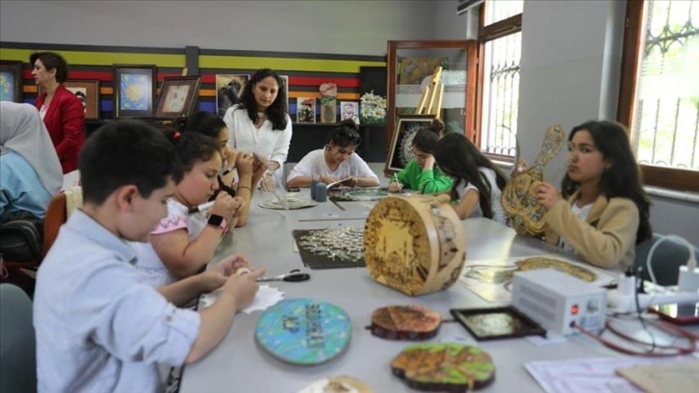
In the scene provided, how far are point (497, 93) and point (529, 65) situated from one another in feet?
3.03

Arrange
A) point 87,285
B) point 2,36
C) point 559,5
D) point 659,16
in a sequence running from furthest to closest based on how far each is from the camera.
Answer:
point 2,36 → point 559,5 → point 659,16 → point 87,285

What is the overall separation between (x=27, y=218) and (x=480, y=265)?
2.27 m

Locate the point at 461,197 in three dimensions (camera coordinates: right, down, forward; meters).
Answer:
(0.54, 0.01, 2.25)

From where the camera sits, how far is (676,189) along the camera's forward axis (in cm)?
262

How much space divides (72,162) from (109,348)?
3.20m

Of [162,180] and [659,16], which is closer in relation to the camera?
[162,180]

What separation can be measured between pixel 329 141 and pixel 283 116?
0.37 meters

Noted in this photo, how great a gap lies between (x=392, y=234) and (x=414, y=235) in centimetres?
10

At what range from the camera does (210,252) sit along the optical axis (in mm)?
1445

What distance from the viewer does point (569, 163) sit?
171cm

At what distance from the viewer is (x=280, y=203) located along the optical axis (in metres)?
2.53

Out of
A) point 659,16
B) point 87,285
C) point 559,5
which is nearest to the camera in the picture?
point 87,285

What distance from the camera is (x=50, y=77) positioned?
338 cm

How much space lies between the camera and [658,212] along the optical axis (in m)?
2.69

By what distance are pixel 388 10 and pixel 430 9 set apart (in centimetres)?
53

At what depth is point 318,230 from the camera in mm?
1914

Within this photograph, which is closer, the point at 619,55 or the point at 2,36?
the point at 619,55

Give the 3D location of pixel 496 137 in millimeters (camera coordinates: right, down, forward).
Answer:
(1486, -599, 4723)

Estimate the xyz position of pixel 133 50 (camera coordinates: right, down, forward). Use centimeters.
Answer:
(-222, -150, 479)

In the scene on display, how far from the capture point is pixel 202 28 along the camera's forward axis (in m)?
4.93

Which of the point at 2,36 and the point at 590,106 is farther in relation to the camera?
the point at 2,36

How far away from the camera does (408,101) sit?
15.8 ft
